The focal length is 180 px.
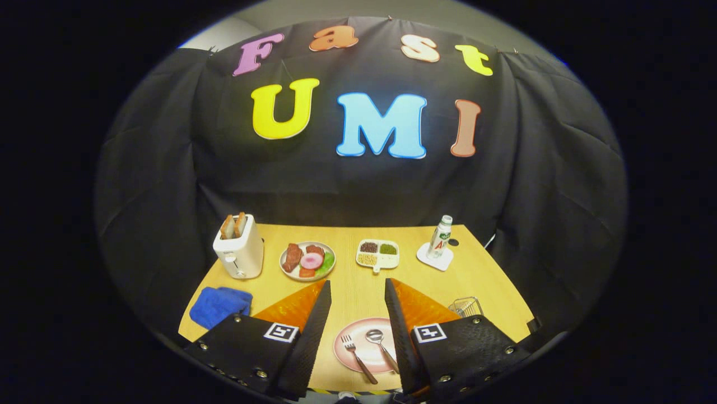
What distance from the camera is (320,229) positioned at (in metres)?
0.880

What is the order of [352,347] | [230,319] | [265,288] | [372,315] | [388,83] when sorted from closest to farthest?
[230,319], [352,347], [372,315], [265,288], [388,83]

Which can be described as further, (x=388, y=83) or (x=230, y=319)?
(x=388, y=83)

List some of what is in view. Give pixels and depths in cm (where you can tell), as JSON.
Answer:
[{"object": "wire cutlery holder", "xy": [466, 306]}, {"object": "blue cloth", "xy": [219, 306]}, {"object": "pink plate", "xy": [369, 350]}, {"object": "white toaster", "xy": [239, 252], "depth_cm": 42.2}, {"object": "worktop", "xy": [482, 280], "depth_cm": 54.8}, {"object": "white coaster", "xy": [435, 258], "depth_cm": 67.0}]

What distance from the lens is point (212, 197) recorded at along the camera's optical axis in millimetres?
726

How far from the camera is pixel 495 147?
69.2 cm

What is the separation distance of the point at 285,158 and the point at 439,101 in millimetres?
693

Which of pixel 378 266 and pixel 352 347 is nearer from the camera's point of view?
pixel 352 347

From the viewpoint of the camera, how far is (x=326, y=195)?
787 mm

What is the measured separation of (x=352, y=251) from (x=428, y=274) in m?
0.317

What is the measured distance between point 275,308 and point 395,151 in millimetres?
721

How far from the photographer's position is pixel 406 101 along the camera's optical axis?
58.5 cm

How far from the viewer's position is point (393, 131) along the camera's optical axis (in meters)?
0.653

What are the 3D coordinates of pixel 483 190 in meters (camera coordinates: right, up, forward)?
(0.632, 0.114, 0.815)

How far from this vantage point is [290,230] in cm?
84.3

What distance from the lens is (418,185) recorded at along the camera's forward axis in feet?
2.600

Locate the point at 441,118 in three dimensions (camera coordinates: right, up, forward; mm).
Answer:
(323, 434, 626)

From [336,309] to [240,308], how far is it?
0.286 meters
